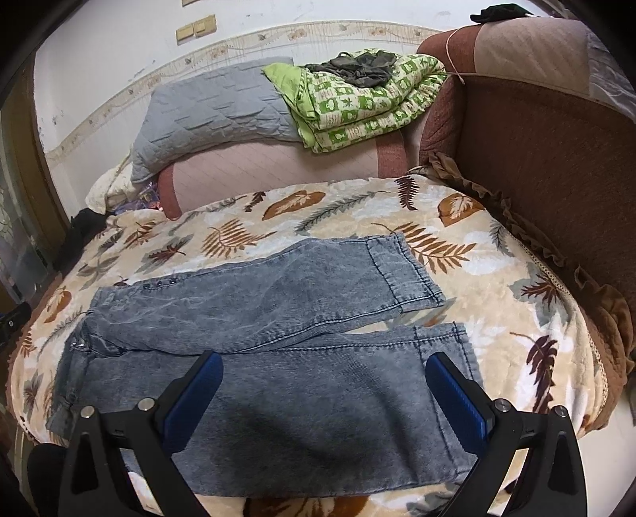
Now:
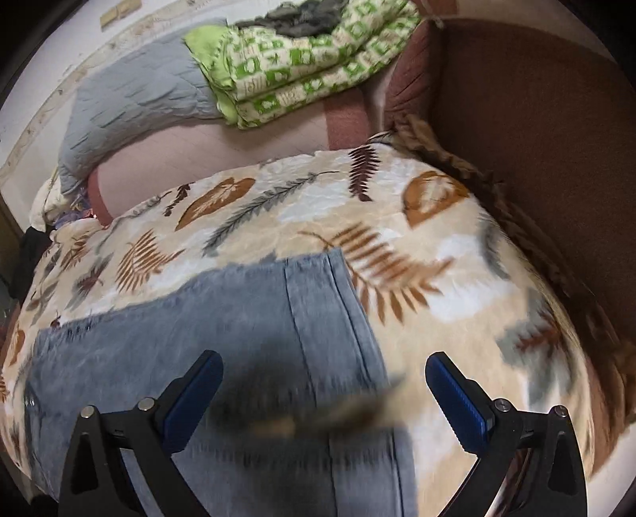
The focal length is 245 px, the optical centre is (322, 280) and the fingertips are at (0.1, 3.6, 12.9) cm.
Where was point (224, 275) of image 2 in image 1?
[324, 241]
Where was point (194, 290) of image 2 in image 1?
[298, 250]
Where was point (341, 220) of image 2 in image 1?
[399, 219]
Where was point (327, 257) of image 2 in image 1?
[396, 236]
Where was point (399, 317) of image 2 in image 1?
[444, 271]
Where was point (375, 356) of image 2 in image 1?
[436, 286]
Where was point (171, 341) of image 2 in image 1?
[280, 281]
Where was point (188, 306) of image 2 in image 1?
[293, 260]
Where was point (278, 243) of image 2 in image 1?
[358, 229]
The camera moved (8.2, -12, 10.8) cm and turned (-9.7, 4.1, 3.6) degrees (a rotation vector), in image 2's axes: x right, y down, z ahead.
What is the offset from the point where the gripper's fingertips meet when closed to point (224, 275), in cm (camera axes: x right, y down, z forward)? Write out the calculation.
Match in image 1: (324, 241)
Lens distortion: small
With the camera's turn undone = (324, 241) rotated by (9.7, -4.1, -3.6) degrees = (302, 197)
Parallax in x = 302 - 224 = 78 px
Pixels from centre = 302 - 322 = -20 px
Depth = (focal length * move right - pixels from centre * move ahead) / parallax = (245 * 8.2 - (-20) * 10.8) / 78 = (2009 - (-216)) / 78 = 2225 / 78 = 28.5 cm
Right of the camera ~ -12.1 cm
Down from the camera ~ -0.6 cm
From the fingertips = (right, down, depth) - fingertips = (-12.1, -0.6, 28.5) - (0.1, 3.6, 12.9) = (-12.2, -4.2, 15.6) cm
Between the fingers? no
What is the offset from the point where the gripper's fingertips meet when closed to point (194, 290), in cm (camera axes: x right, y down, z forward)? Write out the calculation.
Match in image 1: (298, 250)
Lens distortion: too large to triangulate
Depth by eye ~ 26.6 cm
Right of the camera ~ -15.4 cm
Down from the camera ~ 1.2 cm
From the fingertips = (right, down, depth) - fingertips = (-15.4, 1.2, 26.6) - (0.1, 3.6, 12.9) = (-15.5, -2.4, 13.7) cm
Between the fingers? no
